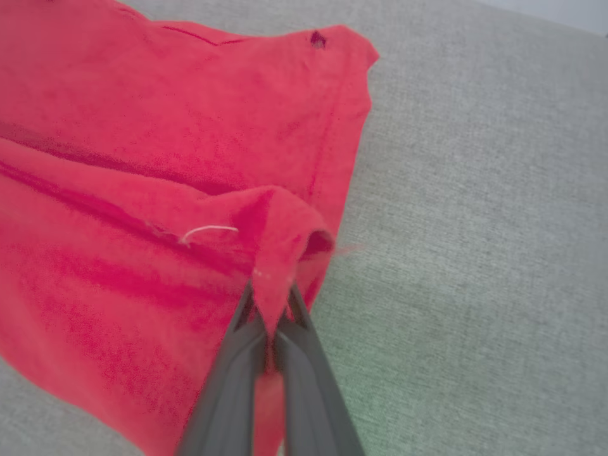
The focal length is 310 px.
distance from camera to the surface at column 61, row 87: 6.4 inches
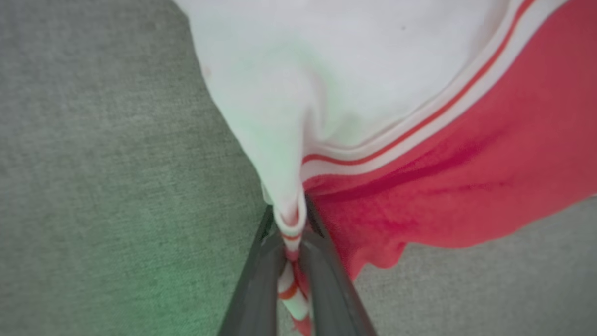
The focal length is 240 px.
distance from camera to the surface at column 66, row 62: 3.3 inches
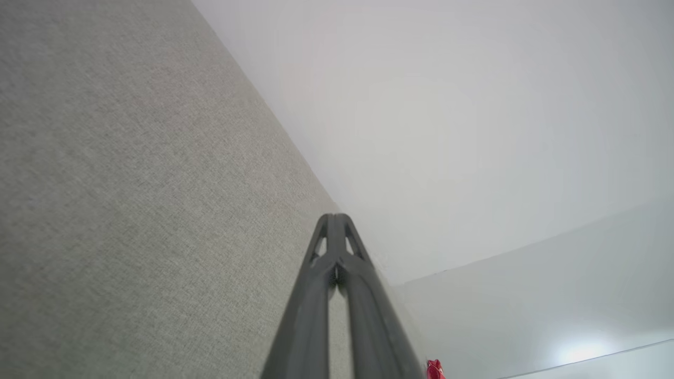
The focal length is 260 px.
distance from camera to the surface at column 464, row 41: 18.0 inches
